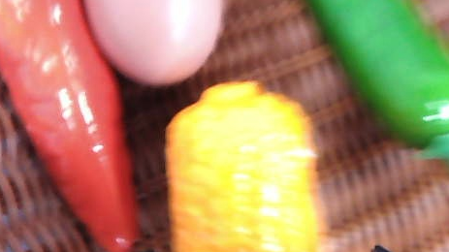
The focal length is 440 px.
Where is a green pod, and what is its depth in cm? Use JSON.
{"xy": [385, 48], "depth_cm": 14.2}
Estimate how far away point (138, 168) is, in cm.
15.9
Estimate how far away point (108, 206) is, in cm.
14.1
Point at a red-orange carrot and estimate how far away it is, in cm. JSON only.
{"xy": [56, 67], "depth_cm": 13.2}
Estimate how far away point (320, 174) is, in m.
0.17
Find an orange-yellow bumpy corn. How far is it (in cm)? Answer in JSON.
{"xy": [250, 242], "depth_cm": 11.6}
